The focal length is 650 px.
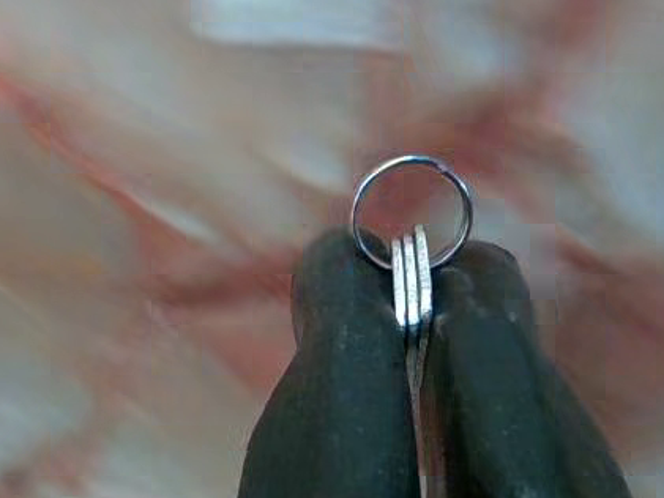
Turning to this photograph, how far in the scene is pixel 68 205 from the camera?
0.427 feet

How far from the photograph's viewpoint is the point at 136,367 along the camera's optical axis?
0.15 metres

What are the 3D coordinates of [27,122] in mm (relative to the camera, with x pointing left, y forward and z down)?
(57, 122, -24)

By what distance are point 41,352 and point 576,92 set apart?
0.13m

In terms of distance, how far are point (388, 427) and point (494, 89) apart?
0.219 feet

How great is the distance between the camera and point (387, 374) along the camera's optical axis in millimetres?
66

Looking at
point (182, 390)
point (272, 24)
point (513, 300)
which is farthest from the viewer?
point (182, 390)

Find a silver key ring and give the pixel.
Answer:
[412,210]

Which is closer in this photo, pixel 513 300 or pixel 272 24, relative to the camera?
pixel 513 300

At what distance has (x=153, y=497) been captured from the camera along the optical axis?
16.7cm

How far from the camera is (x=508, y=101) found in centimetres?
10.6

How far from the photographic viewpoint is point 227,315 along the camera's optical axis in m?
0.14

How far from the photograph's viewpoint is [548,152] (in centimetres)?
10.9

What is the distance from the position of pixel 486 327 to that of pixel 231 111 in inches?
2.57

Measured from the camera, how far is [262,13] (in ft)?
0.35

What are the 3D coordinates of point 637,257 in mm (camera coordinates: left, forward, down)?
(-57, 116, 2)

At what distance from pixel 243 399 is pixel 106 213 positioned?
0.05 m

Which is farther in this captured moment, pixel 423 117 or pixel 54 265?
pixel 54 265
